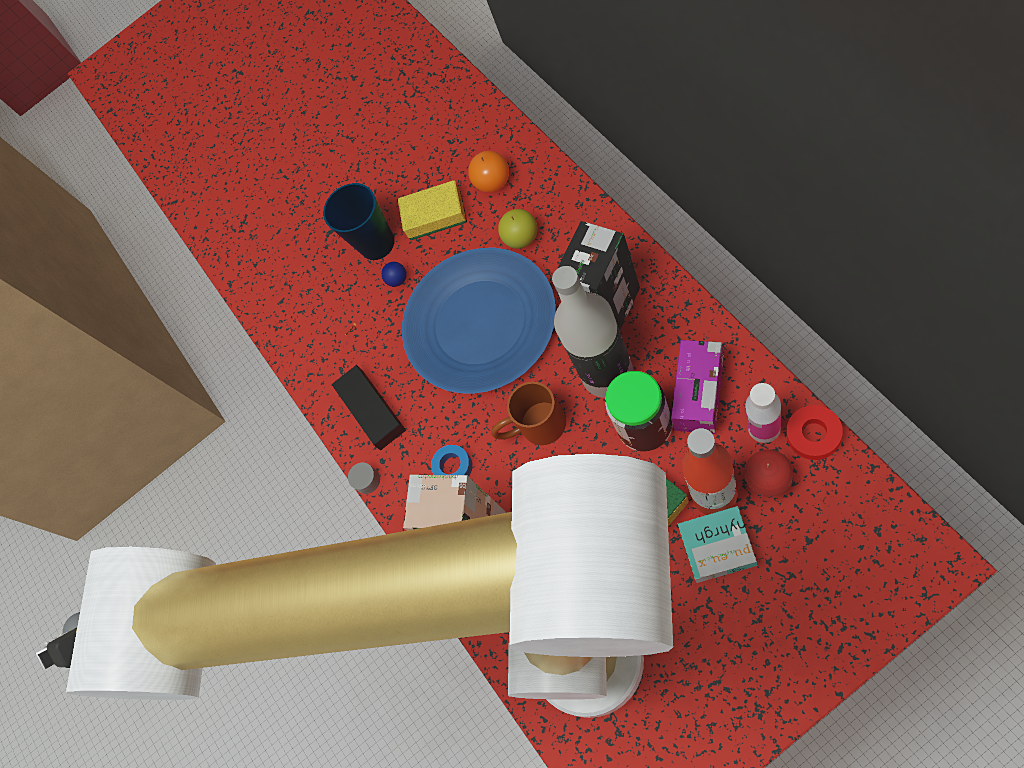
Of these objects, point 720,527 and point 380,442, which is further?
point 380,442

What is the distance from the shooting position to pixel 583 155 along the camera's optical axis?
242.6cm

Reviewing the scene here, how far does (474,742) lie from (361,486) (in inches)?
32.28

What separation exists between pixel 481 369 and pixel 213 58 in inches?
34.79

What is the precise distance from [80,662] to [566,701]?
2.017 ft

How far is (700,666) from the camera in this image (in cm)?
122.9

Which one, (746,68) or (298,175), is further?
(298,175)

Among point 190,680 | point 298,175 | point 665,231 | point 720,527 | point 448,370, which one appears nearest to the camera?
point 190,680

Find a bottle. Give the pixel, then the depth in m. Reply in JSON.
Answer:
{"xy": [709, 473], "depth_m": 1.147}

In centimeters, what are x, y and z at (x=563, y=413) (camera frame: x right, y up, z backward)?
(7.3, -4.2, -138.6)

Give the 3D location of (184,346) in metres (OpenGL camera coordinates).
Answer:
(-0.849, 0.097, -2.525)

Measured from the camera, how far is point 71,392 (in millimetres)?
2016

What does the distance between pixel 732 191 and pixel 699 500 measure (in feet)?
2.992

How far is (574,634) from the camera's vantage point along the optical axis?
602 millimetres

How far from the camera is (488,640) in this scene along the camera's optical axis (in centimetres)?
131.0

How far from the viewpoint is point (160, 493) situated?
7.811ft

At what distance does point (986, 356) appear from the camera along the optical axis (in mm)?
1518

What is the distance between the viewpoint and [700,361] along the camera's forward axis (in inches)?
51.97
